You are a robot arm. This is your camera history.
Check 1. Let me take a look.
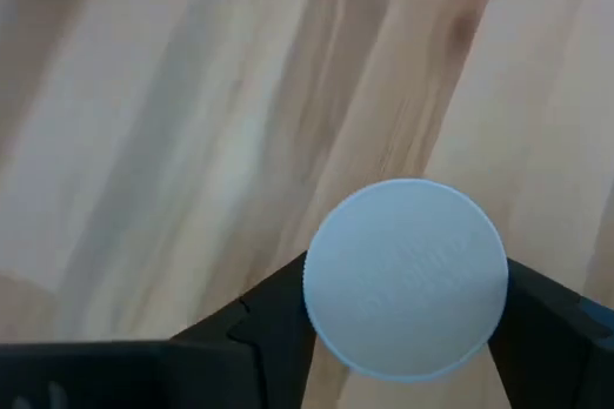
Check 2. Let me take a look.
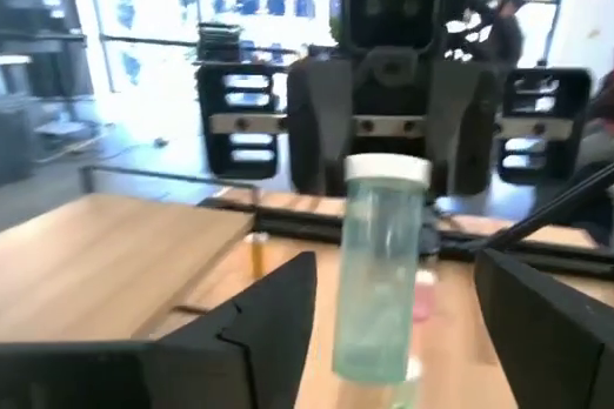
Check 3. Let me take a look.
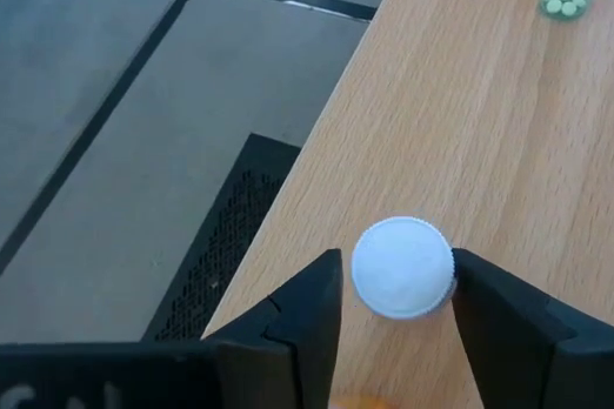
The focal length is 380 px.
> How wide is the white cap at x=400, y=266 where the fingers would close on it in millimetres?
25 millimeters
